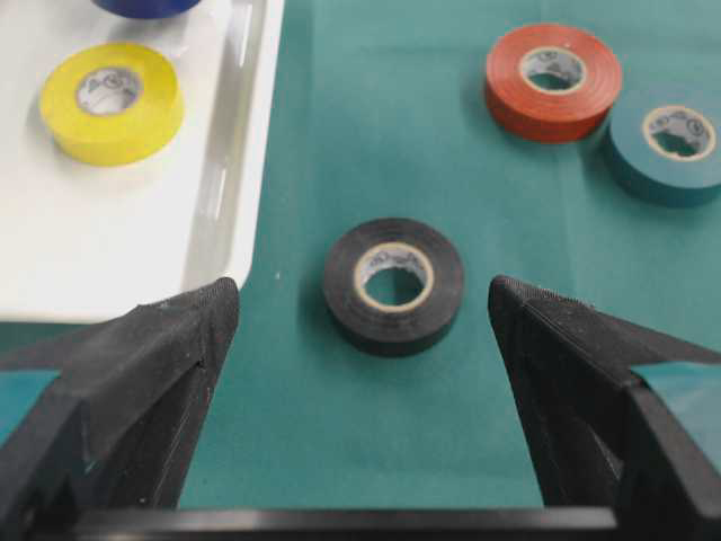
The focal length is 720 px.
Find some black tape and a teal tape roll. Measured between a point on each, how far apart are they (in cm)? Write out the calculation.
Black tape: at (381, 331), depth ≈ 32.2 cm
Teal tape roll: at (665, 129), depth ≈ 39.7 cm
Gap across the image ≈ 19.2 cm
Depth gap = 39.7 − 32.2 = 7.5 cm
Total distance = √(gap across the image² + depth gap²) = √(19.2² + 7.5²) = 20.6 cm
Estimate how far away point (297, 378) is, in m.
0.331
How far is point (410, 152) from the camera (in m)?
0.395
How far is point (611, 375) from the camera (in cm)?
10.1
